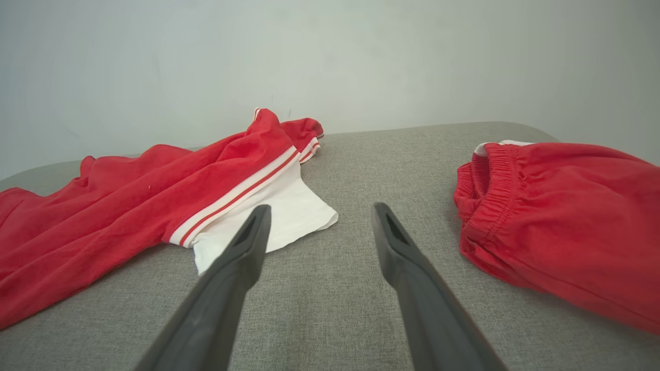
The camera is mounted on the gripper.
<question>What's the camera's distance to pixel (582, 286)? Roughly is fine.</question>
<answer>About 14 cm</answer>
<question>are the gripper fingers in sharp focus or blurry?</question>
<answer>They look blurry compared with the cloth behind them.</answer>
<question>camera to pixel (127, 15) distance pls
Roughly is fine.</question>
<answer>About 49 cm</answer>
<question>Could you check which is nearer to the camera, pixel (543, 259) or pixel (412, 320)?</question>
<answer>Pixel (412, 320)</answer>
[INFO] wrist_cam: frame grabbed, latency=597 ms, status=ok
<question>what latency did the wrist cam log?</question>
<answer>597 ms</answer>
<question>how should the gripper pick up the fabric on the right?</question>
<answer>Pinch a raised fold, lift slowly</answer>
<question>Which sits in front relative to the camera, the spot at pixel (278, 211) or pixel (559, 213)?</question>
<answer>Pixel (559, 213)</answer>
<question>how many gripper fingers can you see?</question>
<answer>Two gripper fingers are visible.</answer>
